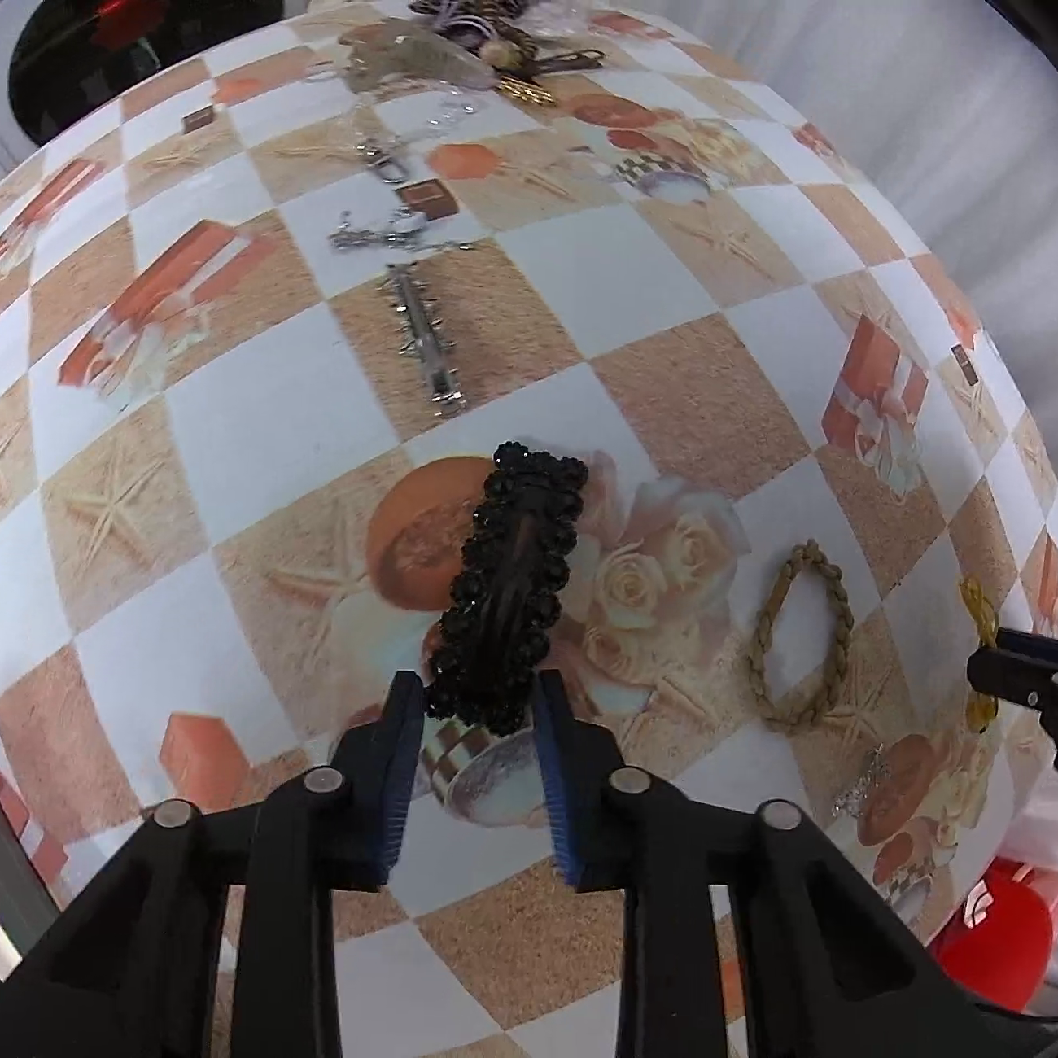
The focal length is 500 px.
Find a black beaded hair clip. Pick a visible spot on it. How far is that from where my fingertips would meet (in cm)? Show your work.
Where the fingertips would meet: pixel (476, 685), depth ~ 13.1 cm
Black beaded hair clip: pixel (506, 589), depth ~ 12.5 cm
Forward = object depth - fingertip depth = 12.5 - 13.1 = -0.6 cm
Right of the fingertips ~ 0.7 cm
Down from the fingertips ~ -2.6 cm
Distance = sqrt(forward**2 + right**2 + down**2) = sqrt((-0.6)**2 + 0.7**2 + (-2.6)**2) = 2.8 cm
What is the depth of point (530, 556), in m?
0.127
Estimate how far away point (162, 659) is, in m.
0.131
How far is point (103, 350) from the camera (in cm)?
14.7
